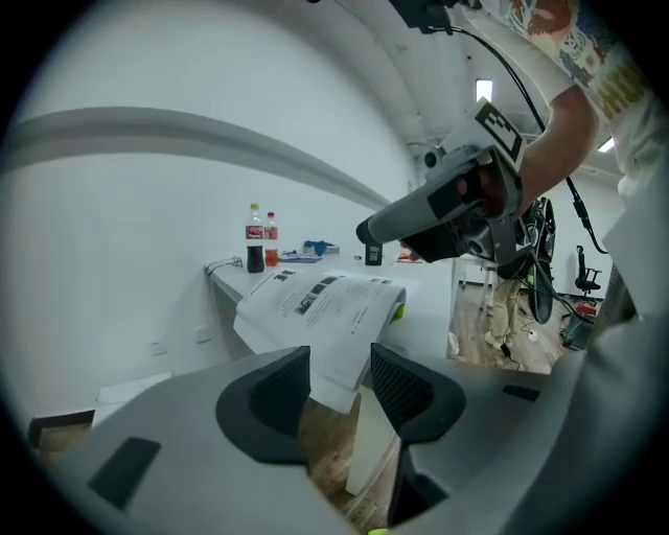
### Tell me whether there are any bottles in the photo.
Yes, there are bottles.

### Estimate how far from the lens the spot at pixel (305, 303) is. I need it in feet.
about 0.7 feet

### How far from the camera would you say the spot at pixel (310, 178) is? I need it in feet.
about 4.0 feet

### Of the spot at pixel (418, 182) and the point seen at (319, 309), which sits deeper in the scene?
the spot at pixel (418, 182)

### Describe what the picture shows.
A fisheye view past a gripper's dark jaws shows printed papers hanging over the edge of a white table with drink bottles on it, while a person's arm holds another gripper device at the right.

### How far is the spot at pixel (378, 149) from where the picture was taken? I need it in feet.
about 5.9 feet

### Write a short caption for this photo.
Gripper approaching papers on a white table

